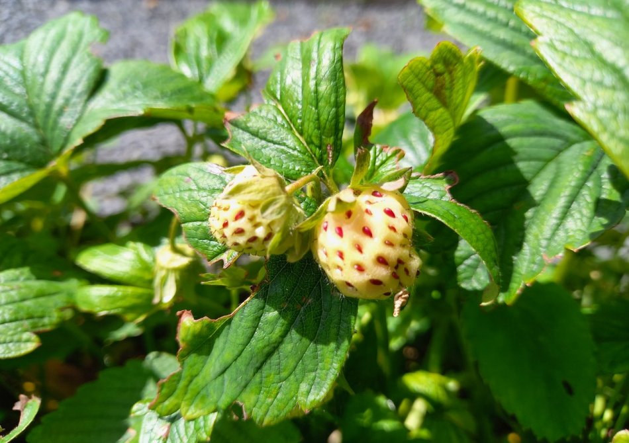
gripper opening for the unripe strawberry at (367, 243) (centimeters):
2.4
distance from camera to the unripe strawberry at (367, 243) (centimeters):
17.7
